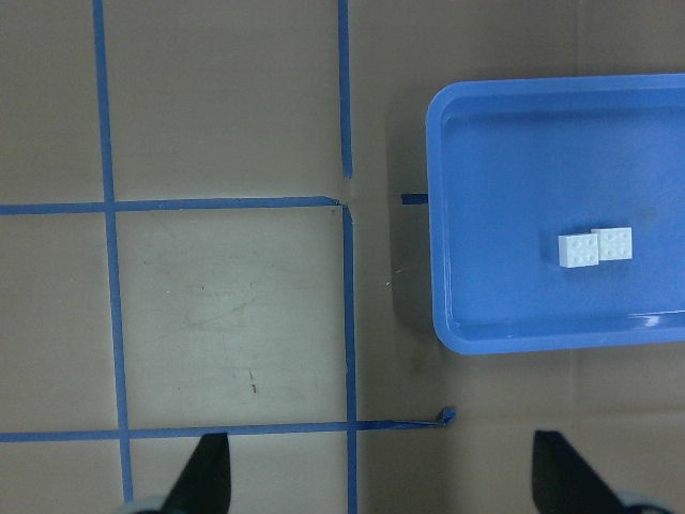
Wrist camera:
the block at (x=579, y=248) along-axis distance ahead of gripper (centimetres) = 34.7
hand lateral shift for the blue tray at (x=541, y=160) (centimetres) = 18.6 right
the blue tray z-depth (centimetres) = 51.1
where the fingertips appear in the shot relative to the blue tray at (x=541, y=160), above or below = below
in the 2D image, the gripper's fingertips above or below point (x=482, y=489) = above
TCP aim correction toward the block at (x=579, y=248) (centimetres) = 22.1 right / 2.9 up
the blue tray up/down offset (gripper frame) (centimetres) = 11.9 up
